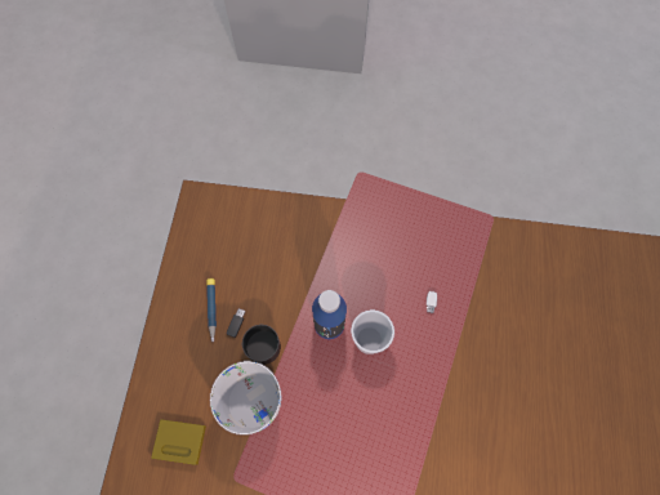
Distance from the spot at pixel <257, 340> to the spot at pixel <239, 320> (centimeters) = 4.8
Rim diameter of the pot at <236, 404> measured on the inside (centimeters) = 10.1
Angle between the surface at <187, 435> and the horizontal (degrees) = 0
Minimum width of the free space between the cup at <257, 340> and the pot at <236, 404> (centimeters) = 1.1
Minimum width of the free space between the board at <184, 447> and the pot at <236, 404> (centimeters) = 3.9
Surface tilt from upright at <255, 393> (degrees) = 90
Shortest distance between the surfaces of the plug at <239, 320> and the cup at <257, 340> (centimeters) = 2.1
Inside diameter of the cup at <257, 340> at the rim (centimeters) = 5.8
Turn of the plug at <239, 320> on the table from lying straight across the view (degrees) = 70
